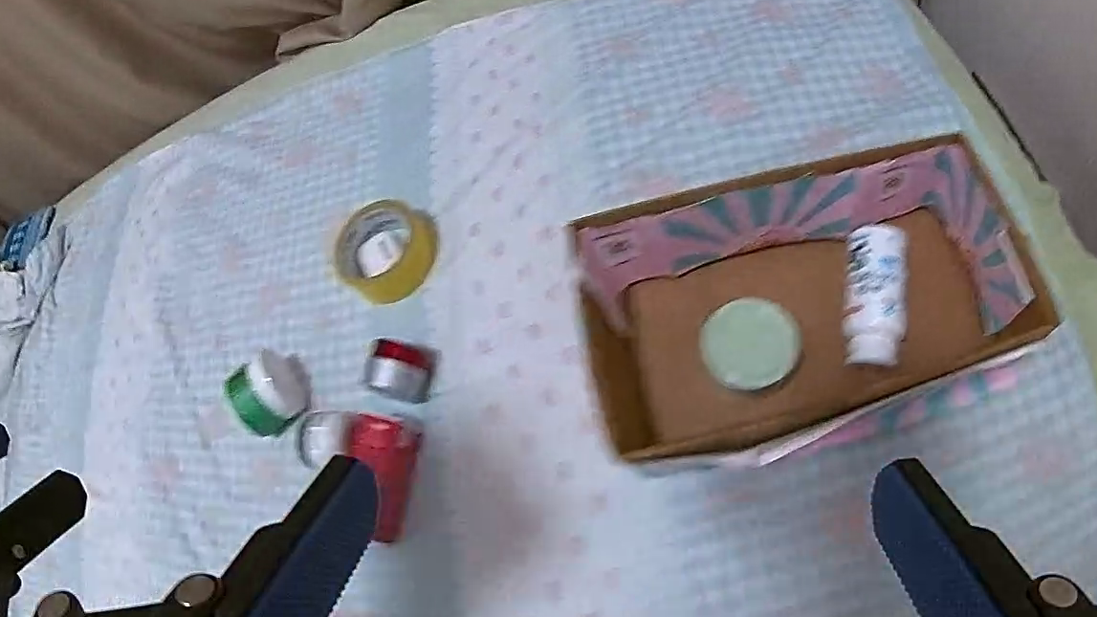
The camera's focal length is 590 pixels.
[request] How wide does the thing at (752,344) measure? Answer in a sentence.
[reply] I'd estimate 7.2 cm.
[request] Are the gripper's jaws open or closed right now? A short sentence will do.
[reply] The gripper is open, with its two fingers spread wide apart.
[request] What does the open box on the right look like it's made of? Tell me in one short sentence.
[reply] It seems to be made of brown cardboard.
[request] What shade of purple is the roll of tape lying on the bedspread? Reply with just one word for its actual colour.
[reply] Yellow
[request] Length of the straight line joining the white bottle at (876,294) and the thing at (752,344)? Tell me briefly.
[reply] About 10.2 cm.
